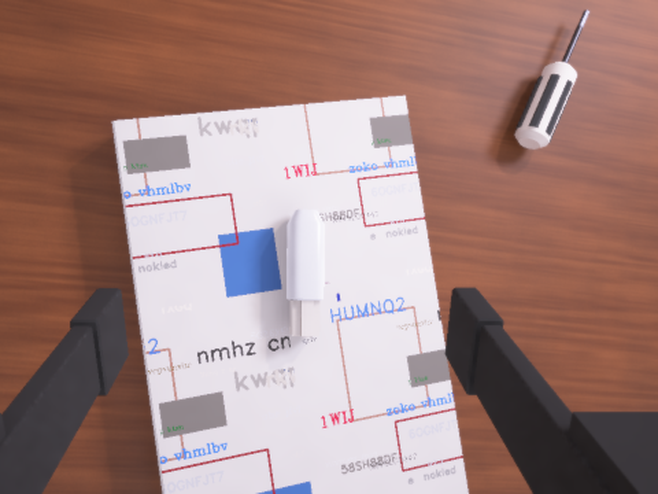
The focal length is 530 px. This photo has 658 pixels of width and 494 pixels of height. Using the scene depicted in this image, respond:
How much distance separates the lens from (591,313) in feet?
0.96

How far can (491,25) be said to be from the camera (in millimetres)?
289

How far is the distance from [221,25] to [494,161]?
15.4 cm

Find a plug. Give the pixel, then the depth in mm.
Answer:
(305, 272), 219 mm

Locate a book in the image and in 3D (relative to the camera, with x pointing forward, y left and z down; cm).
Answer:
(235,303), at (22.4, 4.0, 2.4)

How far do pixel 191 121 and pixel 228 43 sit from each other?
51mm

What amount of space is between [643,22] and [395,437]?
0.881 feet

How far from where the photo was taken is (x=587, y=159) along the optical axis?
0.30m

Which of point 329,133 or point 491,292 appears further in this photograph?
point 491,292

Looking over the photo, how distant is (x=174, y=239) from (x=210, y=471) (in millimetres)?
97

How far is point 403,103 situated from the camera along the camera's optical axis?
251 mm

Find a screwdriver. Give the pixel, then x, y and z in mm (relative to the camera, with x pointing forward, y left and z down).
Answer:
(549, 99), at (275, -109, -74)

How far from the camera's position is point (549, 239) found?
0.948ft

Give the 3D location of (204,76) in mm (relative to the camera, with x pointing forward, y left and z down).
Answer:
(246, 59, -80)

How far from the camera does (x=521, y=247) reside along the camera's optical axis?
0.933 feet

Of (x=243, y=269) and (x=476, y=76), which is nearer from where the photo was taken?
(x=243, y=269)

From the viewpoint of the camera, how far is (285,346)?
9.00 inches

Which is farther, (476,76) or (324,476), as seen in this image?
(476,76)

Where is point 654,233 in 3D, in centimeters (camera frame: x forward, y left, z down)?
(30.7, -17.8, -0.7)

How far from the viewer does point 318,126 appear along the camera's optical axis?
0.786 ft
